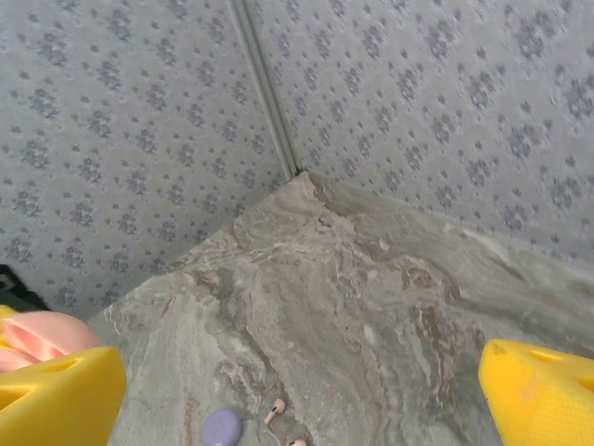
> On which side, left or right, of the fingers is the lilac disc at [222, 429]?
left
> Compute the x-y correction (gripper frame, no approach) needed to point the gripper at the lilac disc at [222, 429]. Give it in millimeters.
92 left, 338 down
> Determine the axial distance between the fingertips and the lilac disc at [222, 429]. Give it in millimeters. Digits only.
218
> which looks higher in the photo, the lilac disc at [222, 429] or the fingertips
the fingertips
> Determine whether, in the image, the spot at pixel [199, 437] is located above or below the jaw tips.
below
